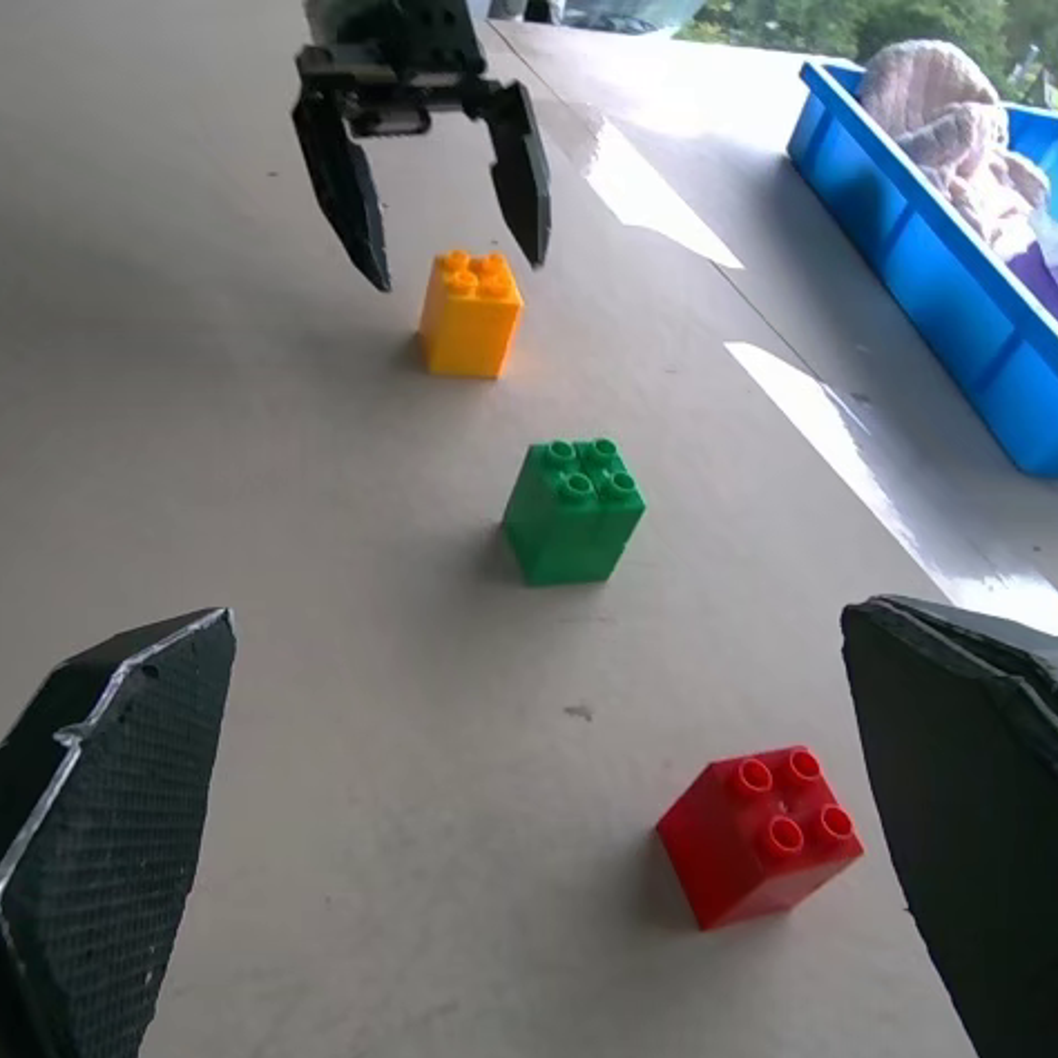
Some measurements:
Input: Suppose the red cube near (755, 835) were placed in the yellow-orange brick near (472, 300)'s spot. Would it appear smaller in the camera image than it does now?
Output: yes
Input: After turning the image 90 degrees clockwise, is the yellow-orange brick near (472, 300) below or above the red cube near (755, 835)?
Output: above
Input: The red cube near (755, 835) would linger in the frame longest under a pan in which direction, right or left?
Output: right
